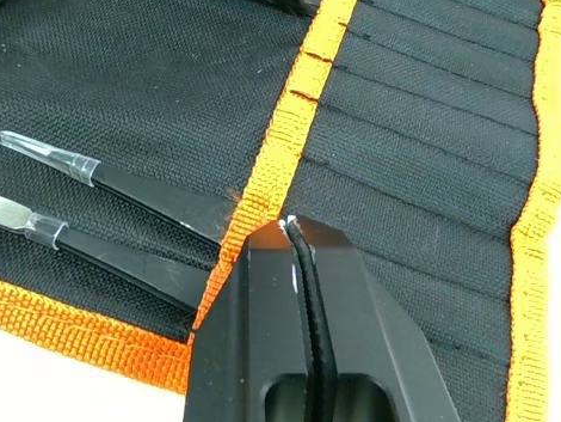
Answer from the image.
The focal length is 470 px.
I need to know: is the spot at pixel (22, 342) nearer the camera than the spot at pixel (537, 79) is? Yes or no?
Yes.
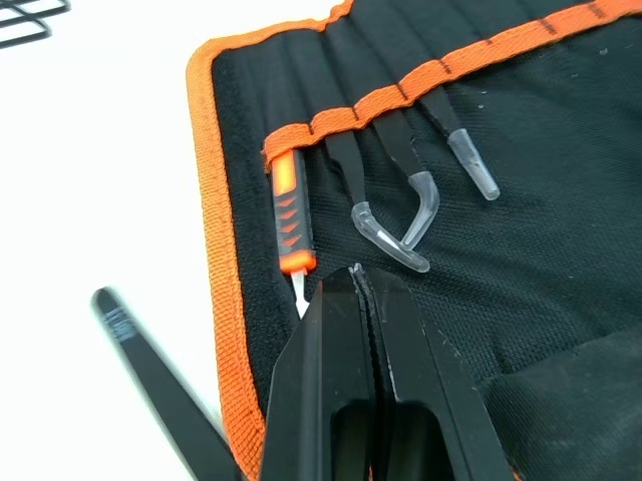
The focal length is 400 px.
I need to know: is the spot at pixel (217, 357) nearer the camera than the spot at pixel (60, 35) is? Yes or no?
Yes.
